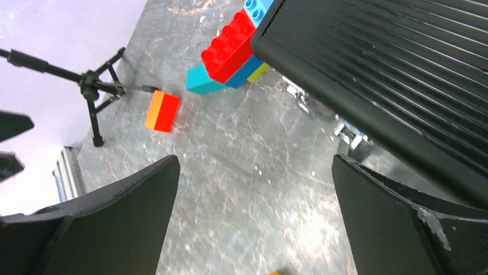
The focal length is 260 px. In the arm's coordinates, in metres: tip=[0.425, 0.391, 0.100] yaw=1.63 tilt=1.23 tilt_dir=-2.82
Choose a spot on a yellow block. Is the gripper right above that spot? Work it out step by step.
Yellow block: pixel (252, 76)
Where the gripper would land: (319, 172)
Gap right in the image ≈ -0.062 m
Gap up in the image ≈ 0.100 m
Image right, in the arm's axes = (cos(yaw), sin(yaw)) = (cos(1.63), sin(1.63)) = (-0.059, 0.998)
Image up, in the arm's axes = (-sin(yaw), cos(yaw)) = (-0.998, -0.059)
Move = gap right * image right + gap up * image up = -0.062 * (-0.059, 0.998) + 0.100 * (-0.998, -0.059) = (-0.096, -0.068) m
Target = tip + move = (0.425, 0.391) + (-0.096, -0.068) = (0.329, 0.323) m
Length of the move = sqrt((-0.096)^2 + (-0.068)^2) = 0.118 m
Lined up (within 0.02 m)? 0.118 >= 0.02, so no
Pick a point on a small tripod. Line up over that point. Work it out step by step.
Small tripod: pixel (87, 79)
Where the gripper would land: (319, 172)
Gap right in the image ≈ -0.344 m
Gap up in the image ≈ 0.157 m
Image right, in the arm's axes = (cos(yaw), sin(yaw)) = (cos(1.63), sin(1.63)) = (-0.059, 0.998)
Image up, in the arm's axes = (-sin(yaw), cos(yaw)) = (-0.998, -0.059)
Move = gap right * image right + gap up * image up = -0.344 * (-0.059, 0.998) + 0.157 * (-0.998, -0.059) = (-0.136, -0.353) m
Target = tip + move = (0.425, 0.391) + (-0.136, -0.353) = (0.289, 0.038) m
Length of the move = sqrt((-0.136)^2 + (-0.353)^2) = 0.378 m
Already lined up (within 0.02 m)? 0.378 >= 0.02, so no
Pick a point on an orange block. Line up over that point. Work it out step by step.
Orange block: pixel (164, 104)
Where the gripper would land: (319, 172)
Gap right in the image ≈ -0.200 m
Gap up in the image ≈ 0.098 m
Image right, in the arm's axes = (cos(yaw), sin(yaw)) = (cos(1.63), sin(1.63)) = (-0.059, 0.998)
Image up, in the arm's axes = (-sin(yaw), cos(yaw)) = (-0.998, -0.059)
Move = gap right * image right + gap up * image up = -0.200 * (-0.059, 0.998) + 0.098 * (-0.998, -0.059) = (-0.086, -0.205) m
Target = tip + move = (0.425, 0.391) + (-0.086, -0.205) = (0.339, 0.186) m
Length of the move = sqrt((-0.086)^2 + (-0.205)^2) = 0.222 m
Already lined up (within 0.02 m)? 0.222 >= 0.02, so no
